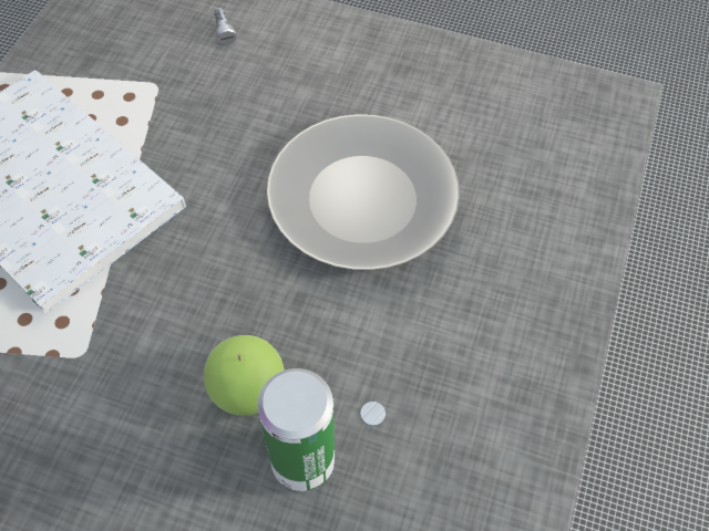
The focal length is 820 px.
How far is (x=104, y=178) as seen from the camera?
822mm

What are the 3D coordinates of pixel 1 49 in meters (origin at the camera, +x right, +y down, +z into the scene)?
(-0.768, -0.472, 1.794)

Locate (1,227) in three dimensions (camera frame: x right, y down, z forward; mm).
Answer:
(-339, -37, 790)

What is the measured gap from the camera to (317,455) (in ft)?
1.997

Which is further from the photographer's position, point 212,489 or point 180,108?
point 180,108

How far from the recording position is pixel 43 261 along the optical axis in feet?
2.530

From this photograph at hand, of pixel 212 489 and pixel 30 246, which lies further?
pixel 30 246

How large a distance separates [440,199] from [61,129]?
1.306ft

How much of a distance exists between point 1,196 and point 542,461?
1.864 feet

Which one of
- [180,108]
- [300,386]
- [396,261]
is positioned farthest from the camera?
[180,108]

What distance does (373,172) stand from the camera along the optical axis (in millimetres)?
845

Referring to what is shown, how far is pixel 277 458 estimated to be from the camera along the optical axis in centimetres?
61.7

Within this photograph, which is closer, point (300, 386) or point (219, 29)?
point (300, 386)

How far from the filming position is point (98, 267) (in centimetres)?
78.0

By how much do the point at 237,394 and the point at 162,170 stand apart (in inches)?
11.45

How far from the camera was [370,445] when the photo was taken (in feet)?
2.292

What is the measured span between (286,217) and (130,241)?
152 millimetres

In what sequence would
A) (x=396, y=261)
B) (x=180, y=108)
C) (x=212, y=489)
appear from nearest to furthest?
1. (x=212, y=489)
2. (x=396, y=261)
3. (x=180, y=108)

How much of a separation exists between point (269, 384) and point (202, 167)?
340mm

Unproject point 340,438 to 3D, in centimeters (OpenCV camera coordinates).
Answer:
(-1.2, 14.8, 70.1)

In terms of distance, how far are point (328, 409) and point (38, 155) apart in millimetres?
453

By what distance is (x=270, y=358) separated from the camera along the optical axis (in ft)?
2.232

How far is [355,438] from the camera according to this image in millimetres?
702
